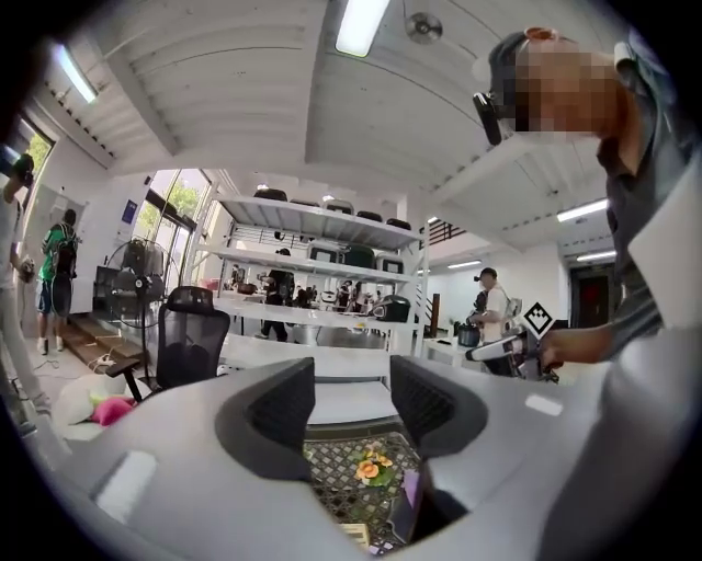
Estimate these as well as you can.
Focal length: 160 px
[INFO] measured depth of pixel <289, 170>: 1.76 m.
[INFO] depth reading for pixel <472, 331>: 1.63 m.
[INFO] nearer to lens (pixel <486, 163> / pixel <506, 284>): Pixel <486, 163>.
[INFO] camera depth of pixel <349, 206>: 1.51 m.
[INFO] pixel <353, 416> depth: 1.18 m.
[INFO] distance pixel <486, 163> to pixel <472, 331>: 1.94 m.
[INFO] lens-to-pixel <418, 132> distance: 1.31 m.
